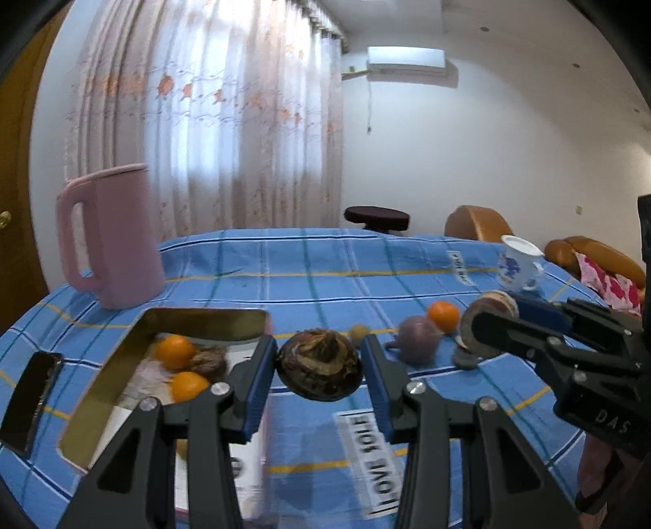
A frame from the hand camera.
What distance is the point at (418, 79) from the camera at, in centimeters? Approx. 179.8cm
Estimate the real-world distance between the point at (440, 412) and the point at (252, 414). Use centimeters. Approx. 6.1cm
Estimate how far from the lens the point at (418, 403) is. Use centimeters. Approx. 6.8cm
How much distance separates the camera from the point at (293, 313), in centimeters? Approx. 32.2cm
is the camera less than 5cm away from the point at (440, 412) No
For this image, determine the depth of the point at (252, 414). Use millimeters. Approx. 72mm
